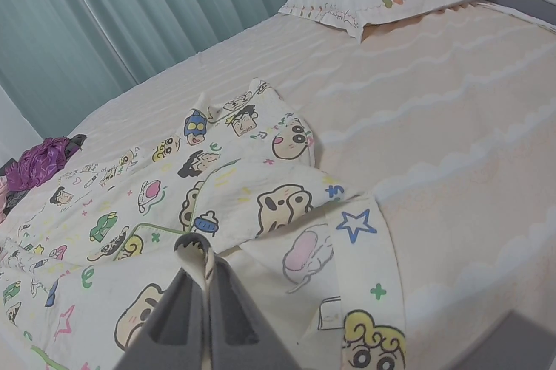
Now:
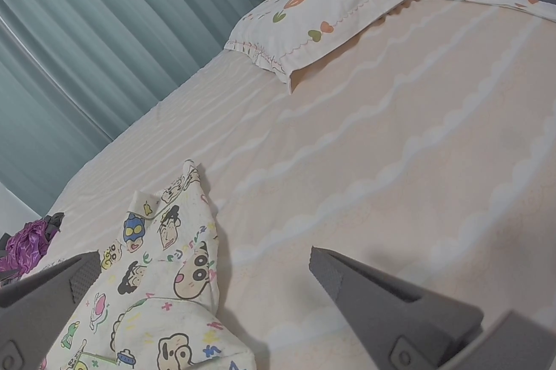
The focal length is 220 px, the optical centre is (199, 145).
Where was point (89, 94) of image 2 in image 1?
[126, 33]
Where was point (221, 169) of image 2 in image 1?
[293, 87]
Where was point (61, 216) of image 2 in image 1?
[83, 137]
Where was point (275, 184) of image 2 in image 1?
[355, 93]
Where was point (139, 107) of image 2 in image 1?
[174, 57]
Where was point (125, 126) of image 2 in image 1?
[157, 71]
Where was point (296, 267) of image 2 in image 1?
[389, 142]
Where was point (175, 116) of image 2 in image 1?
[224, 59]
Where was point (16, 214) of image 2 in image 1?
[26, 141]
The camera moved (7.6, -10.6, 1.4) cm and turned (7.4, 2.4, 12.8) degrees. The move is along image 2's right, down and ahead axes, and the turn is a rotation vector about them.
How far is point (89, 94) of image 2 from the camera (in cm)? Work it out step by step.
Match in image 1: (126, 33)
Lens distortion: too large to triangulate
Depth by eye ≈ 157.2 cm
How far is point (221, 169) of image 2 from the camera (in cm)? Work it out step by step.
Match in image 1: (293, 87)
Lens distortion: too large to triangulate
Depth by eye ≈ 29.8 cm
